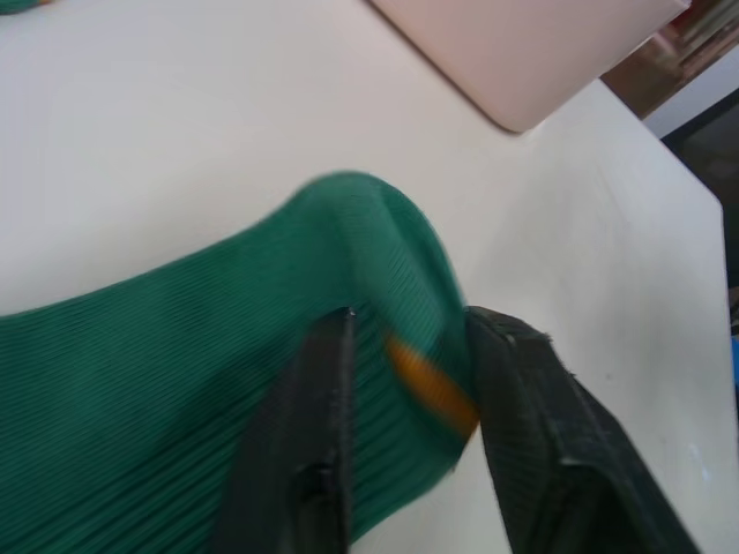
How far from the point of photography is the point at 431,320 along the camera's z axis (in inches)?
3.62

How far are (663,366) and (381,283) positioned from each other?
235 millimetres

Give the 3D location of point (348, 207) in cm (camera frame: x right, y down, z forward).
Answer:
(-0.5, -1.6, 10.8)

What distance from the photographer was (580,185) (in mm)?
320

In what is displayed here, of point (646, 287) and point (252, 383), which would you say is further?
point (646, 287)

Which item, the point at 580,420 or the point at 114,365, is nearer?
the point at 580,420

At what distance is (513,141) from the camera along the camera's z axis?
301mm

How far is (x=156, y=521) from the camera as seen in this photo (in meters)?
0.081

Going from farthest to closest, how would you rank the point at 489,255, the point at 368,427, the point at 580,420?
the point at 489,255 > the point at 368,427 > the point at 580,420

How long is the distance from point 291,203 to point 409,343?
2.22 inches

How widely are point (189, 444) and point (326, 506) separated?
0.138ft

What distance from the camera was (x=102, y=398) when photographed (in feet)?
0.291

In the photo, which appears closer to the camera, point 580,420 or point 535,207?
point 580,420

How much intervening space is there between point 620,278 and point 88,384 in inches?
11.34

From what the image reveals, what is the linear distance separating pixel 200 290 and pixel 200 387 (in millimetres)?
24

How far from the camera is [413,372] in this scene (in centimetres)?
8.7

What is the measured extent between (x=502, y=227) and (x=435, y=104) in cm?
9.0

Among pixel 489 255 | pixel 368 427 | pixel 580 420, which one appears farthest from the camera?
pixel 489 255

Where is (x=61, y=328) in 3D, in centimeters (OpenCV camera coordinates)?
(-6.4, 1.1, 9.3)

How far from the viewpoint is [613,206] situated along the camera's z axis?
33.3cm

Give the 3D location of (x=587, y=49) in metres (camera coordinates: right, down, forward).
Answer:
(0.114, -0.119, 0.236)

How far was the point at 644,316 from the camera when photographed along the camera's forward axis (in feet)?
0.899

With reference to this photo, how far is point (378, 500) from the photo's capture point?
87 mm
